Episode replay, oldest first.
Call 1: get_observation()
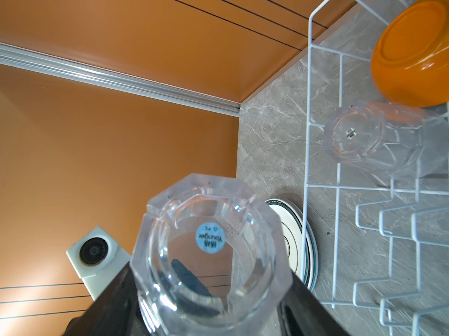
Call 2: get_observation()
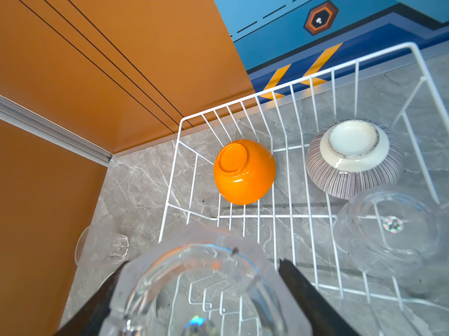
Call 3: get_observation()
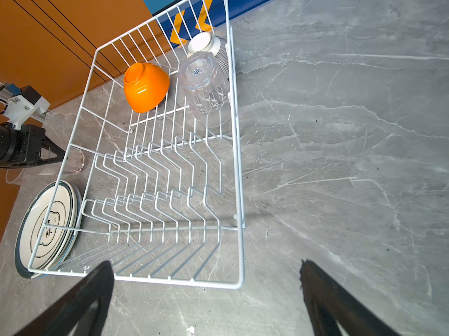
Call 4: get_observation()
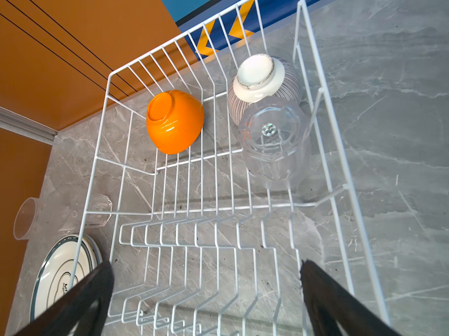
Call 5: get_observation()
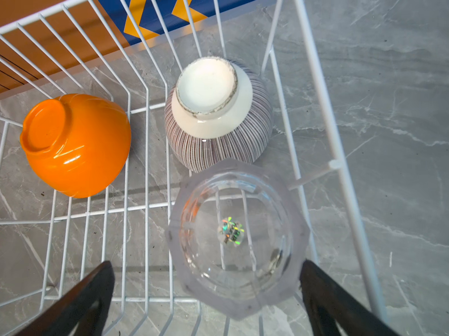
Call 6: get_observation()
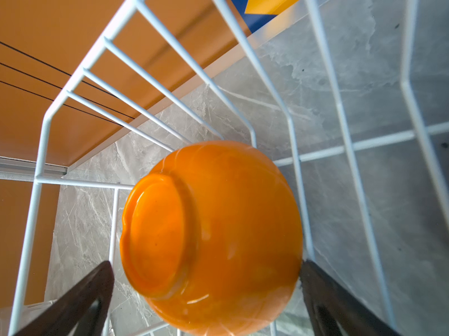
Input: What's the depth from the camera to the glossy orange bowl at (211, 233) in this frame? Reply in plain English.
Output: Depth: 7.9 cm.
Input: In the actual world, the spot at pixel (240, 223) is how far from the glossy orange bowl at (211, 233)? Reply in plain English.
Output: Somewhere around 1.3 cm.
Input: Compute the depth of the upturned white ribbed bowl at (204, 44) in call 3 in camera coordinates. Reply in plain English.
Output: I'd estimate 33.7 cm.
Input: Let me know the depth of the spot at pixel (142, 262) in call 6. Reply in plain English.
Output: 8.6 cm.
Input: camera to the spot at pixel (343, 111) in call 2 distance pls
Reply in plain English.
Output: The depth is 35.0 cm.
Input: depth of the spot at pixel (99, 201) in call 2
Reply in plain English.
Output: Close to 60.0 cm.
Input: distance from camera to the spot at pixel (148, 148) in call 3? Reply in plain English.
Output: The camera is 39.6 cm from the spot at pixel (148, 148) in call 3.
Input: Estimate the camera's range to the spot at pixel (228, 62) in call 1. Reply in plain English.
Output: 55.2 cm.
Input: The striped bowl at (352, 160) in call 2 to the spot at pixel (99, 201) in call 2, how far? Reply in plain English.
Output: ~68.7 cm
